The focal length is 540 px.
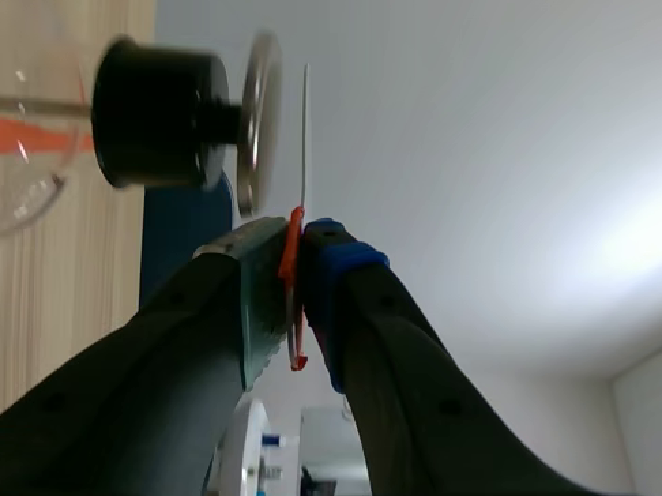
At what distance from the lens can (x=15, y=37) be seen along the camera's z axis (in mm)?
287

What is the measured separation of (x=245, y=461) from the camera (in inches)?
90.44

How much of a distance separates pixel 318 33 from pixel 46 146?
83.1cm

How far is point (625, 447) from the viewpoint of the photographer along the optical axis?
8.562 feet

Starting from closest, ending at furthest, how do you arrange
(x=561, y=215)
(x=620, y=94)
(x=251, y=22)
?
(x=251, y=22) → (x=620, y=94) → (x=561, y=215)

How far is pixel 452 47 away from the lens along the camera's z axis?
42.49 inches

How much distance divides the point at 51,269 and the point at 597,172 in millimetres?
1391

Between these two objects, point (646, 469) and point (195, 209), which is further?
point (646, 469)

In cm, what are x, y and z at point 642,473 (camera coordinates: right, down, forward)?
(146.6, 106.3, 248.0)

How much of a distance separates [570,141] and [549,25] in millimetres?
368

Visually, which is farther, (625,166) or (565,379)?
(565,379)

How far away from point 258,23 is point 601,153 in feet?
2.98

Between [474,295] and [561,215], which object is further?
[474,295]

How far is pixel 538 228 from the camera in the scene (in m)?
1.63

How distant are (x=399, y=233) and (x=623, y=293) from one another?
939mm

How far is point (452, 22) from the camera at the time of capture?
1029mm

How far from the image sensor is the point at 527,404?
2.73 metres

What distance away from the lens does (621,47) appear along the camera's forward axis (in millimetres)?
1059

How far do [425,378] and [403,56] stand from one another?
1.12 metres

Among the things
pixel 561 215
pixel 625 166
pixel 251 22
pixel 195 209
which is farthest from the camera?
pixel 561 215

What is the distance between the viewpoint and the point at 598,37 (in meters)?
1.04

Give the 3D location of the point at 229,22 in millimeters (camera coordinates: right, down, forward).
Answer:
(-200, -446, 1039)

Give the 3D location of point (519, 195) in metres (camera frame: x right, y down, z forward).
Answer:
(0.538, -0.150, 1.498)
